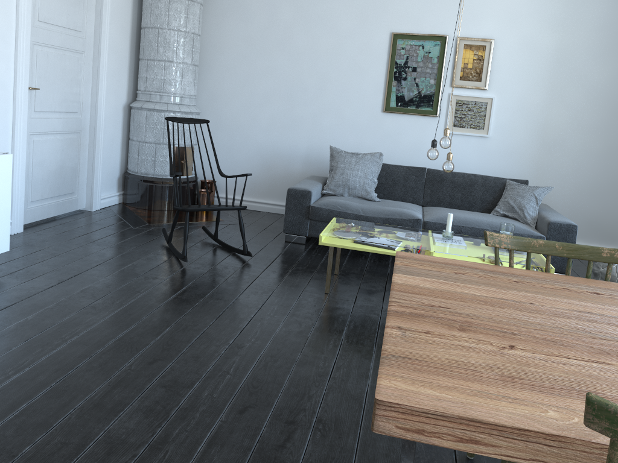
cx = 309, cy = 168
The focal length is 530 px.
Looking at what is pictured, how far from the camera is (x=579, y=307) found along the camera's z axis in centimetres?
148

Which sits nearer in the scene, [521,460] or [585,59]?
[521,460]

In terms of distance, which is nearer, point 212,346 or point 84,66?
point 212,346

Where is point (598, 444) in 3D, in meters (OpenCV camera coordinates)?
(0.45, 0.43, 0.83)

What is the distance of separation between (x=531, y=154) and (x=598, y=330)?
426 cm

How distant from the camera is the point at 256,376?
233 centimetres

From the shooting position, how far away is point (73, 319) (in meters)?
2.71

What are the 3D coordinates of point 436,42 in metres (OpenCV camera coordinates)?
(1.29, -1.27, 5.36)

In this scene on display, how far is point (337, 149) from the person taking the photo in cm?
514

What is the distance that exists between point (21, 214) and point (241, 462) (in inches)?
125

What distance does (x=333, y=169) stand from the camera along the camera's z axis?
5042 millimetres

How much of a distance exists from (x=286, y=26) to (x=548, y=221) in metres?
3.21

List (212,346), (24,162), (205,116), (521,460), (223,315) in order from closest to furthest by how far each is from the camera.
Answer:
(521,460), (212,346), (223,315), (24,162), (205,116)

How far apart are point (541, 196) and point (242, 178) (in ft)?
9.95

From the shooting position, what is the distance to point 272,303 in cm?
320

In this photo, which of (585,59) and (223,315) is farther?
(585,59)

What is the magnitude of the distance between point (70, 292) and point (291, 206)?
2005mm

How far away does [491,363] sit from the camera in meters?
1.08

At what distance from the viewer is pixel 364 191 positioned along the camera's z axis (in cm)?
491

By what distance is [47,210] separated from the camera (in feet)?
15.0

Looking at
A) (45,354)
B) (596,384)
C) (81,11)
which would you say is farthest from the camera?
(81,11)

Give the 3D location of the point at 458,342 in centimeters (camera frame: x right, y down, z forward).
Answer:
(33, 38, 117)

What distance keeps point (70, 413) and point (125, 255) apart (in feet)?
6.49
